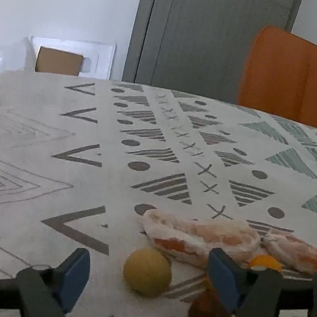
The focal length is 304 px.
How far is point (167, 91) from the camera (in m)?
0.45
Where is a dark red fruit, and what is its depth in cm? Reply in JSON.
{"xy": [206, 311], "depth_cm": 15.1}
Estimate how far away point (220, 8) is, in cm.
141.1
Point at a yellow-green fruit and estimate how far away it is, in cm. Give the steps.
Location: (146, 272)
Edge pixels: (128, 257), (167, 290)
Span in pixels = √((167 - 128)² + (290 - 257)²) = 51 px
Physical span ≈ 2.9 cm
Depth = focal length × physical span / span in pixels = 304 × 2.9 / 51 = 17.3 cm
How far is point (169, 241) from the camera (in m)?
0.19
